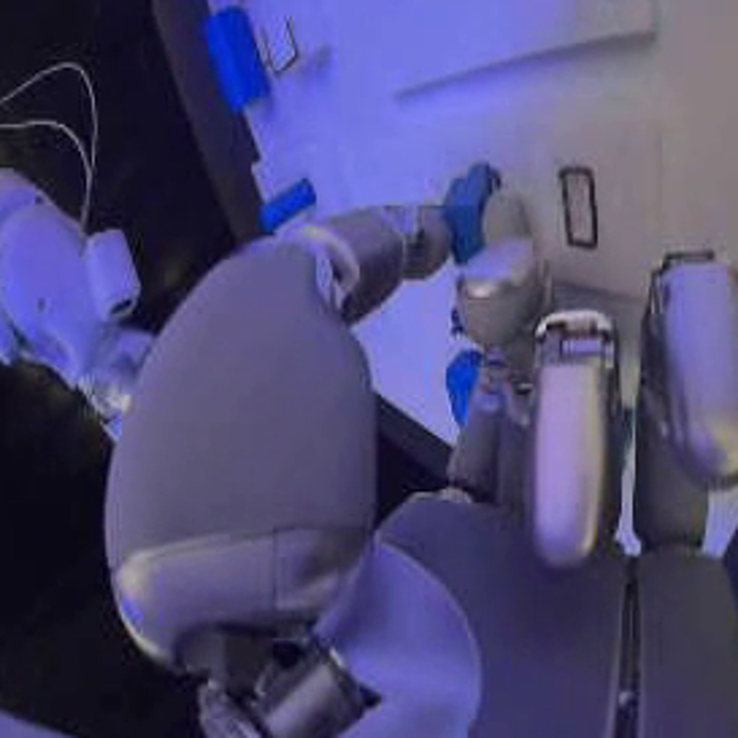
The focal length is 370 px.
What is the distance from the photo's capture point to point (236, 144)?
369 mm

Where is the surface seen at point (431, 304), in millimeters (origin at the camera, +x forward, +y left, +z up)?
(212, -37, 31)

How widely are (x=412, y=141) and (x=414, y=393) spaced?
0.628 feet

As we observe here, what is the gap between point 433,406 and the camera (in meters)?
0.295

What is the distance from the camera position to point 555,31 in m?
0.073

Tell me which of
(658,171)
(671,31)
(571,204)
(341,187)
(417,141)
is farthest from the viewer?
(341,187)

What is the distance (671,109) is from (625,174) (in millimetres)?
21

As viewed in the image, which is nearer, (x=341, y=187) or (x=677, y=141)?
(x=677, y=141)

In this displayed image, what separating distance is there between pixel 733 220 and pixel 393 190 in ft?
0.488

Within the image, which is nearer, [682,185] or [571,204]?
[682,185]

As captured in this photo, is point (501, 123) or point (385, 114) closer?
point (501, 123)

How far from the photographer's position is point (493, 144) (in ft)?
0.371

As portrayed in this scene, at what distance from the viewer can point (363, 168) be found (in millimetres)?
187

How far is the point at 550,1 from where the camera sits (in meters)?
0.069

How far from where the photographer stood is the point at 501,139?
0.109 m

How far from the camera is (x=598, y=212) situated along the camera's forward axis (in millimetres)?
94

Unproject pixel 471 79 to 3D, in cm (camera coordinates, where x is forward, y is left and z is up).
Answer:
(10.9, -3.5, 8.2)

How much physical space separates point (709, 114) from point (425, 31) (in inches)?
3.85

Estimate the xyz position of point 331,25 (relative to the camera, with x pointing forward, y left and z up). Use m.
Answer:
(0.147, 0.024, 0.134)

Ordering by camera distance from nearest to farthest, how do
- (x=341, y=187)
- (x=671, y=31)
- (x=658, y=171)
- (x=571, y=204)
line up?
(x=671, y=31)
(x=658, y=171)
(x=571, y=204)
(x=341, y=187)

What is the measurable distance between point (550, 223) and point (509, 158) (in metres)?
0.023

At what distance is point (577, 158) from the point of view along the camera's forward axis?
90mm
